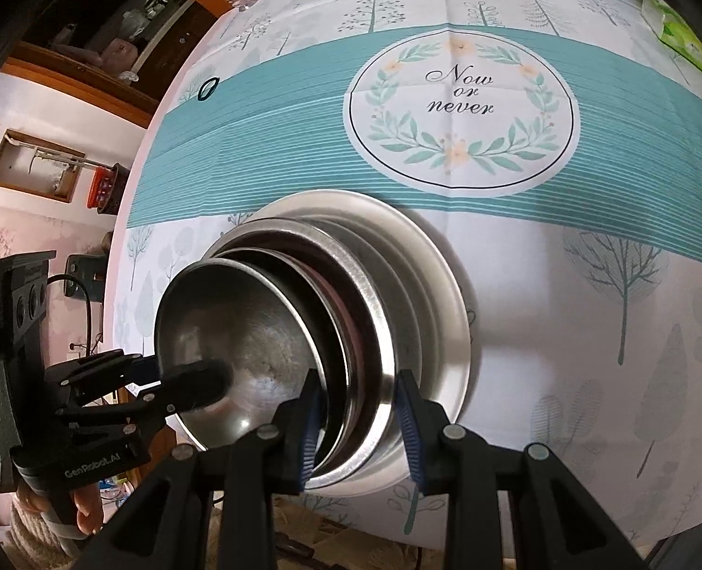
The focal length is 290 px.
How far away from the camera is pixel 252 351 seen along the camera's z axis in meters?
0.132

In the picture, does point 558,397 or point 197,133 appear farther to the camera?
point 197,133

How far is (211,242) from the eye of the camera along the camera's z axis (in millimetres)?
260

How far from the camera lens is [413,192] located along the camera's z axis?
7.36 inches

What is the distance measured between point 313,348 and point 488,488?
76 mm

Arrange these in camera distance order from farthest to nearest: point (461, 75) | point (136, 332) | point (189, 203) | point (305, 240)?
point (136, 332) → point (189, 203) → point (461, 75) → point (305, 240)

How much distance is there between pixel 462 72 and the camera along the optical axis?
0.181 metres

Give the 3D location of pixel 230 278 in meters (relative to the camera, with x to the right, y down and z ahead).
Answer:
(-0.056, -0.003, 0.125)

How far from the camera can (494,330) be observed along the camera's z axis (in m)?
0.157

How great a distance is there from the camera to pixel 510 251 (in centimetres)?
15.8

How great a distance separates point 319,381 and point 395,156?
16.6 cm

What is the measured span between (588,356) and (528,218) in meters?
0.096

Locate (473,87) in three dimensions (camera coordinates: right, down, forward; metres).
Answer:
(0.097, -0.163, 0.177)

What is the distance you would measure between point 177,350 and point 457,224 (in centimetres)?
18.7

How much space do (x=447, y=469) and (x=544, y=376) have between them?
0.119 metres

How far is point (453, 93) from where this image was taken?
0.182 metres

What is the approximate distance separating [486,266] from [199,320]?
0.169 metres

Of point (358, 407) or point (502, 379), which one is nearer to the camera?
point (358, 407)

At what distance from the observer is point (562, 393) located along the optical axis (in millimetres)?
133

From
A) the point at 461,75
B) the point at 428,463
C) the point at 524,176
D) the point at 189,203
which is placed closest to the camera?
the point at 428,463

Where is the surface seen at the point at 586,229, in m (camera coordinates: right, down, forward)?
(0.153, -0.039, 0.138)

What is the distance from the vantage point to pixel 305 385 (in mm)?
103

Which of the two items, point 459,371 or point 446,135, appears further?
point 446,135
